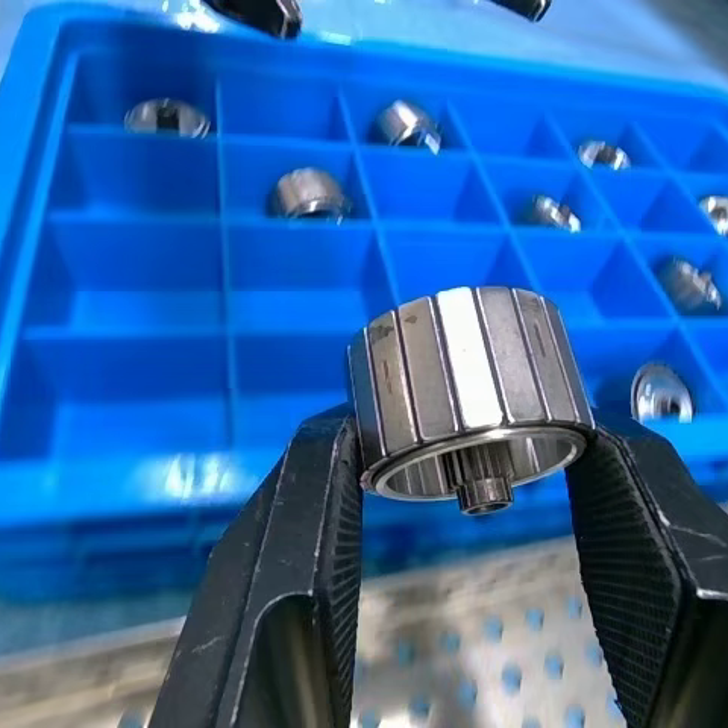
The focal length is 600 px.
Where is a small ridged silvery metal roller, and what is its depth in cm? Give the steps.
Pixel: (470, 401)
Edges: (357, 414), (583, 387)
Size in the image = √((583 - 357)² + (414 - 387)²) = 228 px
Actual size ≈ 3.3 cm
Depth = focal length × actual size / size in the image = 600 × 3.3 / 228 = 8.7 cm
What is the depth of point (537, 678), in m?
0.170
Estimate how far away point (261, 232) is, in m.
0.201
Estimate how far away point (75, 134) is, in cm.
20.1
